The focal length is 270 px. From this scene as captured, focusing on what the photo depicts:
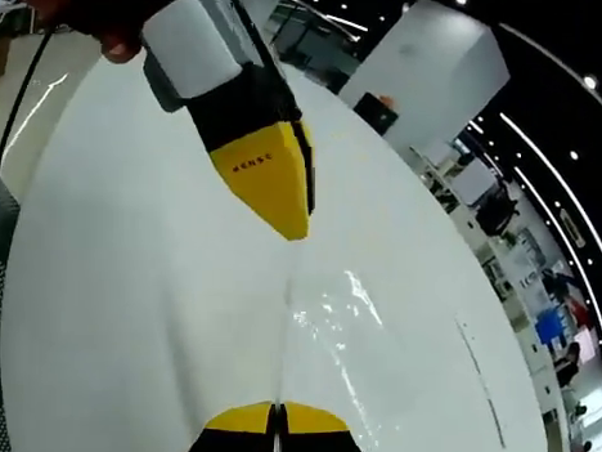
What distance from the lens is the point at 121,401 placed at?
0.333ft

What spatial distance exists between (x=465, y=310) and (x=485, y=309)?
0.701 ft

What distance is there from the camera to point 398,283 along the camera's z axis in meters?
0.375

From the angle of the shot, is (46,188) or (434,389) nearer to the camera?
(46,188)

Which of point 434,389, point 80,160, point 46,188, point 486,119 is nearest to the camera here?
point 46,188

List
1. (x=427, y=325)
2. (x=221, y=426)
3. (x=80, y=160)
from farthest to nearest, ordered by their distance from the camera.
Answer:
1. (x=427, y=325)
2. (x=80, y=160)
3. (x=221, y=426)

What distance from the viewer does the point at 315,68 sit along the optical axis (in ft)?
11.181

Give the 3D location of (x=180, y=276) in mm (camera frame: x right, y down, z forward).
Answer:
(-88, 35, 183)

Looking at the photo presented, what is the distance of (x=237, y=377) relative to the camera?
155mm

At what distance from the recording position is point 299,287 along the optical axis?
0.815 feet

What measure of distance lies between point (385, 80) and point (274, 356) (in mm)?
1998

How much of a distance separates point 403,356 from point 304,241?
17.8 centimetres

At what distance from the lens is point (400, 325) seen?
312 mm

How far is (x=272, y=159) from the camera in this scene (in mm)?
100

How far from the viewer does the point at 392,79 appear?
65.57 inches

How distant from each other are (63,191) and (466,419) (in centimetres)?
55.6

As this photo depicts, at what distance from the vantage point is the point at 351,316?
267 millimetres

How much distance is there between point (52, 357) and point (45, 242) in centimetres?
8.3

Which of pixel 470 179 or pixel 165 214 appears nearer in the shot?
pixel 165 214

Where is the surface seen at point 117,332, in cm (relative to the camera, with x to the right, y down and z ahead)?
(-11.0, 6.1, 12.7)

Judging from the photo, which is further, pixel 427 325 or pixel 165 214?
pixel 427 325

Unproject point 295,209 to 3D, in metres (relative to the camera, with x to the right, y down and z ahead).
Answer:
(-0.002, -0.007, 0.113)

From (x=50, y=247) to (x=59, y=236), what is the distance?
0.040 feet
